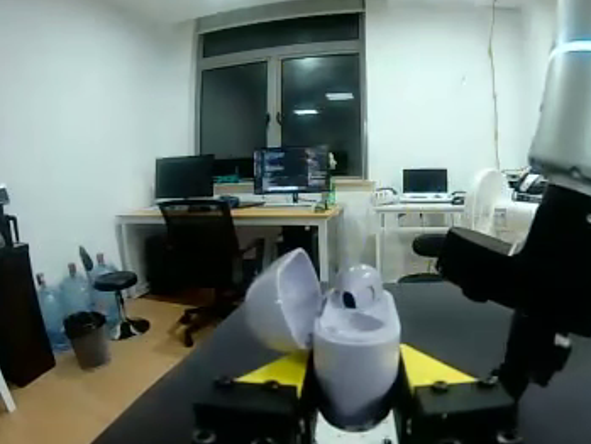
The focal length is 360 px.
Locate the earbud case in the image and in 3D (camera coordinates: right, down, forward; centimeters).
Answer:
[347,343], at (1.3, 3.3, 9.2)

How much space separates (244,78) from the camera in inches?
124.51

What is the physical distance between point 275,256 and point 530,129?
223.1 centimetres

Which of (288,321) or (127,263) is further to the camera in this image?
(127,263)

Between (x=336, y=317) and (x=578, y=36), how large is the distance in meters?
0.20

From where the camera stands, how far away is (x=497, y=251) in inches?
7.22

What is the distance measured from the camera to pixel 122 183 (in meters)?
2.66

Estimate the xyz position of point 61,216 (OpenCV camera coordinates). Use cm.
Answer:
(-162.2, -3.0, 206.9)

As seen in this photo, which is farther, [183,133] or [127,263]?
[183,133]

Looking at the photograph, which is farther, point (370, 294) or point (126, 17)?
point (126, 17)

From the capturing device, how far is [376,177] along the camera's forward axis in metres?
2.80

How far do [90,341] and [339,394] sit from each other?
203.6 cm

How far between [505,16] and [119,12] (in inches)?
128.57

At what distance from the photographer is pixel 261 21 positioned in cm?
290.2

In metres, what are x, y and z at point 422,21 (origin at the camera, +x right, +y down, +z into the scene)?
(1.001, -1.688, 2.497)

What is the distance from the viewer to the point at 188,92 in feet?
10.89

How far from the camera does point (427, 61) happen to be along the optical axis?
100.09 inches

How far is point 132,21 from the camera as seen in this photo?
98.94 inches
